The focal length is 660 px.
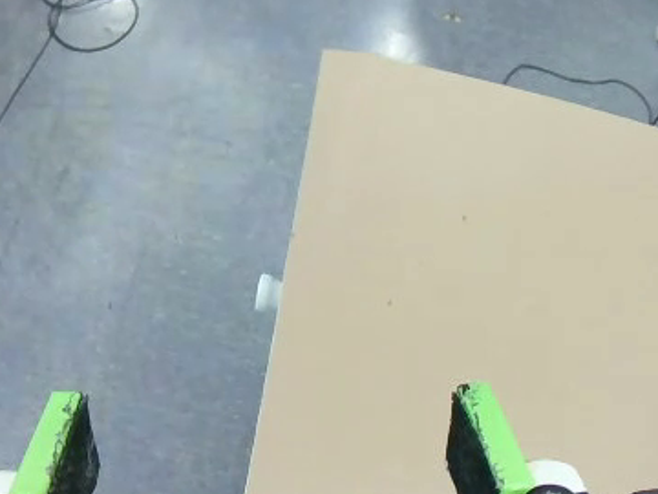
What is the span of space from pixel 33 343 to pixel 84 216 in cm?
30.9

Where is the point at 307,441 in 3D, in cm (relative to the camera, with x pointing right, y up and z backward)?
(-1.2, -12.6, -41.7)

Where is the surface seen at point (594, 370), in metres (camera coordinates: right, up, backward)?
(0.202, -0.094, -0.472)

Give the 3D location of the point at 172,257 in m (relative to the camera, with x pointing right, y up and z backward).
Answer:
(-0.338, -0.023, -1.409)

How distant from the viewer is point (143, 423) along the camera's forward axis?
1264 millimetres

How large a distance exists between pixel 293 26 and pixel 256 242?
64.2 centimetres

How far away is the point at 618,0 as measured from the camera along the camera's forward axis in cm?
199.3

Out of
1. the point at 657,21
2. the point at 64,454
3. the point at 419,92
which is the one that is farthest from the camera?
the point at 657,21

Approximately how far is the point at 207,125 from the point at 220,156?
0.09 meters

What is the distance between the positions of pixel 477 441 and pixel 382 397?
1.056 ft

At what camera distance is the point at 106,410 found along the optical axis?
1261mm

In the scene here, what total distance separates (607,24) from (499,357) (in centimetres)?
183.1

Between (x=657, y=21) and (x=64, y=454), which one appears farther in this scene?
(x=657, y=21)

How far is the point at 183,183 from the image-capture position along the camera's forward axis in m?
1.48

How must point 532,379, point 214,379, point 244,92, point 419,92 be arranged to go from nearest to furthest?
point 532,379 < point 419,92 < point 214,379 < point 244,92

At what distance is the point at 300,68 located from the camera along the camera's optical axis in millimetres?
1656

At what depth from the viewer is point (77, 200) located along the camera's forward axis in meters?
1.43

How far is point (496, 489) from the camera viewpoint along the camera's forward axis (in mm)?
109

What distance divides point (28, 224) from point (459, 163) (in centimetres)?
116.3

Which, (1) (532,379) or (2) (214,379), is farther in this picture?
(2) (214,379)

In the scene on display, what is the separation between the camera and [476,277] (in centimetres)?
49.0

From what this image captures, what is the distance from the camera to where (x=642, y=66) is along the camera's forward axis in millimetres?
1874
